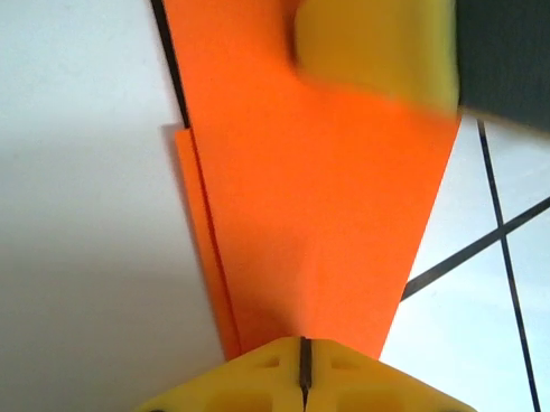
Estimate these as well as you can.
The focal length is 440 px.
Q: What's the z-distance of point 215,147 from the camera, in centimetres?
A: about 8.9 centimetres
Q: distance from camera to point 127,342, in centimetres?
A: about 7.9 centimetres
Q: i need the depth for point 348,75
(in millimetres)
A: about 87 millimetres
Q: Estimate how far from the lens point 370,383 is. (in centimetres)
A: about 7.2 centimetres
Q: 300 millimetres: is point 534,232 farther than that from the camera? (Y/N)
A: N
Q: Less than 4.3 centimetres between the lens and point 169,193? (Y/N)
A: N
